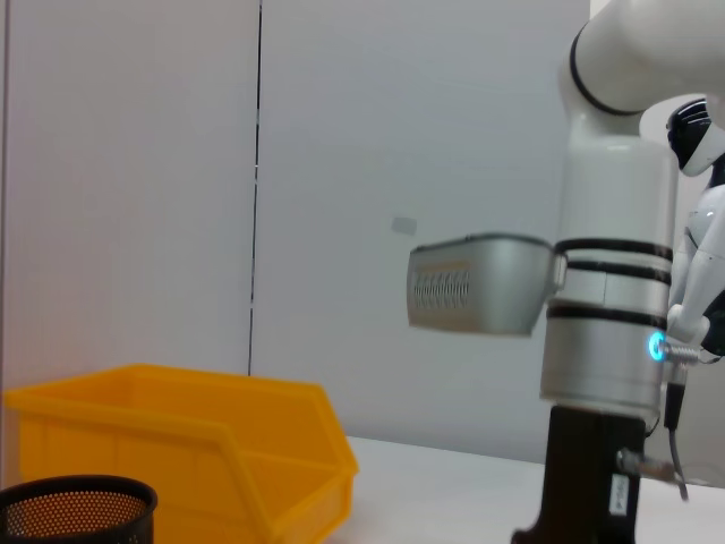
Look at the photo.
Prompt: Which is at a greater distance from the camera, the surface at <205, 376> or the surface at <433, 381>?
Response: the surface at <433, 381>

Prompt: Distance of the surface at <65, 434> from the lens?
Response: 47.7 centimetres

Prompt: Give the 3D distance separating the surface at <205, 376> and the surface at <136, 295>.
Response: 13.2 centimetres

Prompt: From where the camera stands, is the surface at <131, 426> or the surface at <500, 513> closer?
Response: the surface at <131, 426>

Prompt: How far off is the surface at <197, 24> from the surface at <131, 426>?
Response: 46.2 centimetres

